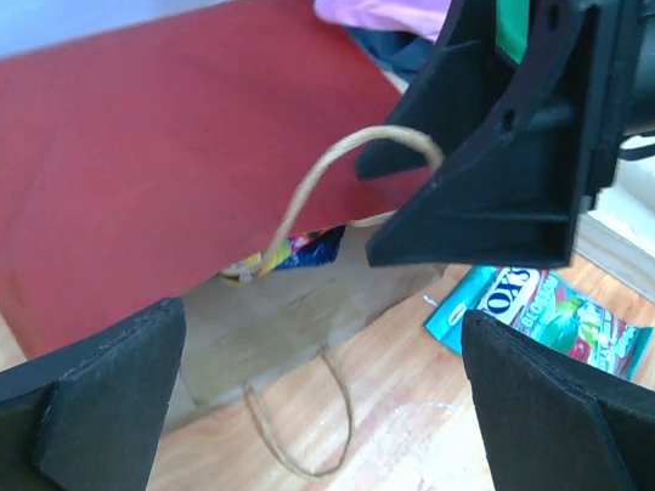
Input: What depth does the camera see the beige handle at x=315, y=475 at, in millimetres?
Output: 359 mm
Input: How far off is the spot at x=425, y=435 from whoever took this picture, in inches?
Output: 15.3 in
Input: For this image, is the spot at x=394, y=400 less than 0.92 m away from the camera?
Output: yes
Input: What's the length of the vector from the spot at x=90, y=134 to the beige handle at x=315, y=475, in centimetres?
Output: 28.6 cm
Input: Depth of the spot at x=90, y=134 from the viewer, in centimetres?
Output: 27.4 cm
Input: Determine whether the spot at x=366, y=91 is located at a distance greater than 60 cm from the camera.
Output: no
